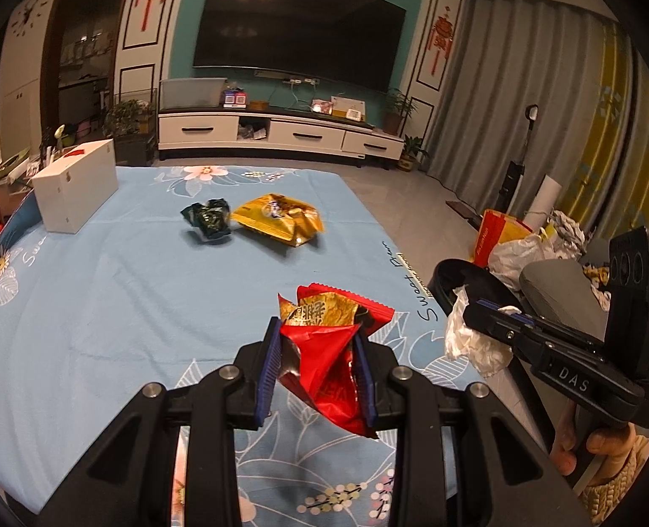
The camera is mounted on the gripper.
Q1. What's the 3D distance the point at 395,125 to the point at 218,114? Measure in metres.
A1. 1.665 m

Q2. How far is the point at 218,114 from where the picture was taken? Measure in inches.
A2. 61.7 in

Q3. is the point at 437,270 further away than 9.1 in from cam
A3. yep

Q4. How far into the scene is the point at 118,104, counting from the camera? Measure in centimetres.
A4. 128.9 cm

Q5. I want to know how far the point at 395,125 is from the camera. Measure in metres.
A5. 2.243 m

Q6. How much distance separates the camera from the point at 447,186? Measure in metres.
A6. 2.530 m

